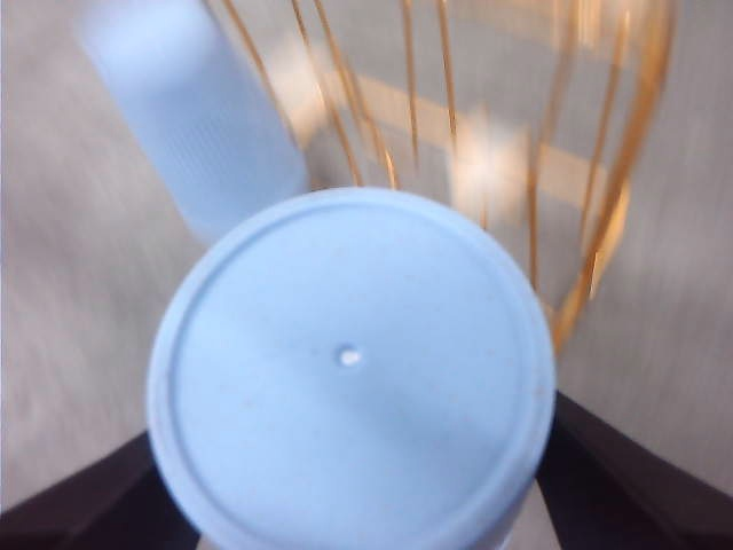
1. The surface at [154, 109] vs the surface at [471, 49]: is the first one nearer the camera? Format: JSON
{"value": true}
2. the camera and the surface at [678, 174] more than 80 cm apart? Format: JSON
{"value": false}
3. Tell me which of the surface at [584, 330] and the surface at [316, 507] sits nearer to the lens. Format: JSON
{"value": "surface at [316, 507]"}
